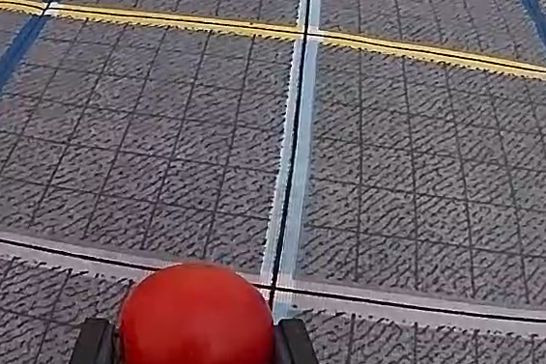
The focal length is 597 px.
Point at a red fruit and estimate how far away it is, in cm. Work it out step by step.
Location: (196, 350)
Edge pixels: (118, 340), (272, 340)
Apparent size = 272 - 118 = 154 px
Actual size ~ 2.9 cm
Depth = focal length * actual size / apparent size = 597 * 2.9 / 154 = 11.2 cm
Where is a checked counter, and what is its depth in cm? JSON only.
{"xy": [389, 107], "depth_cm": 18.5}
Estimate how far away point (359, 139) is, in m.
0.176
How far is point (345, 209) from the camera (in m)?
0.158
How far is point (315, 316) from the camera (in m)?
0.137
